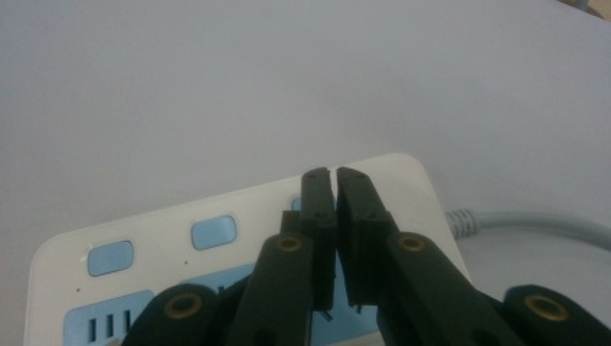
Of point column 226, row 299 and point column 362, row 325, nearest the camera position is point column 226, row 299.
Of point column 280, row 94 and the power strip @ column 216, row 234, the more distant from the viewpoint is point column 280, row 94.
Measured from the camera, the farther of point column 448, row 139 and point column 447, row 28 is point column 447, row 28.
